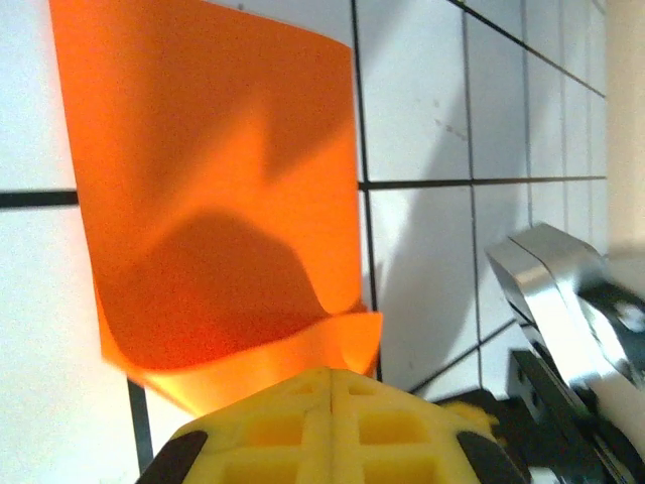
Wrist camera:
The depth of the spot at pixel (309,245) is 0.144 m.
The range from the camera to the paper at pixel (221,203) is 0.118 m.
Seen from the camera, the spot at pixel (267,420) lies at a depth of 0.072 m.
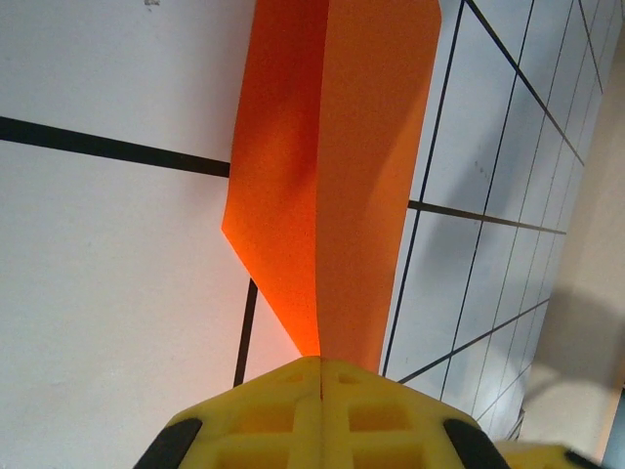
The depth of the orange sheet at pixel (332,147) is 0.123 m.
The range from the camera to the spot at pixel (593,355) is 0.587 m.
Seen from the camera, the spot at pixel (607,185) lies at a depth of 0.578 m.
